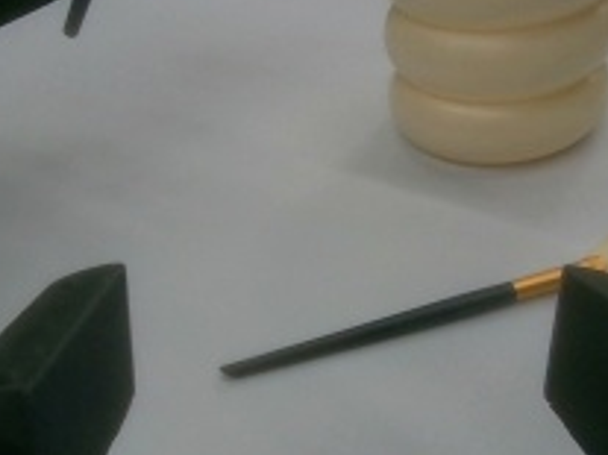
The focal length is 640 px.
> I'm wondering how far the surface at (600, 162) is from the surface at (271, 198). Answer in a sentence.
The segment joining the surface at (271, 198) and the surface at (600, 162) has a length of 0.151 metres.
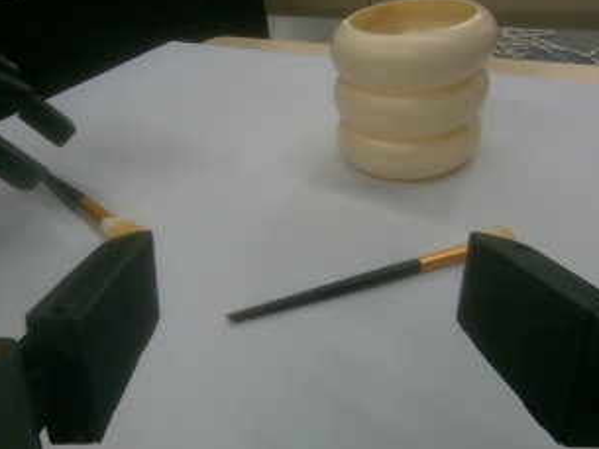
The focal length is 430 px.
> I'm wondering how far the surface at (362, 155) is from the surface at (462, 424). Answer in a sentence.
The segment joining the surface at (462, 424) and the surface at (362, 155) has a length of 0.186 metres.
